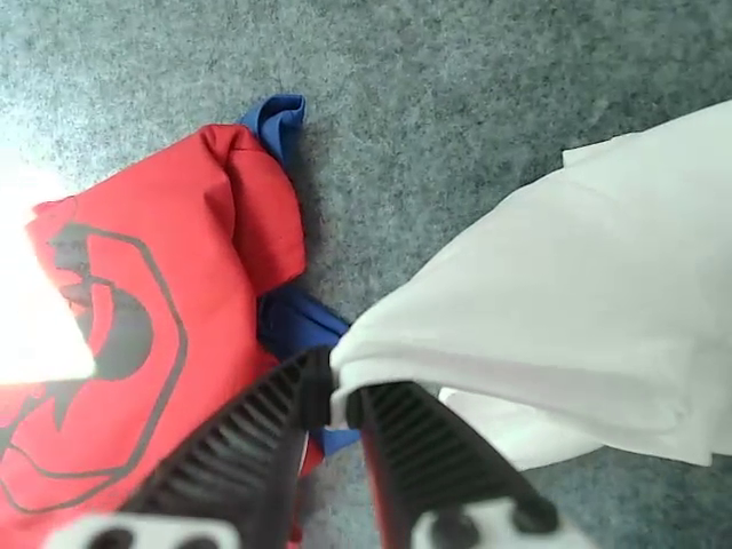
- the red printed shirt @ <138, 286> depth (centimetres): 20.6
- the spot at <260, 150> depth (centimetres): 21.3
- the spot at <204, 211> depth (centimetres): 19.7
- the spot at <38, 173> depth (centimetres): 26.7
- the spot at <103, 143> depth (centimetres): 25.8
- the spot at <414, 405> depth (centimetres): 11.2
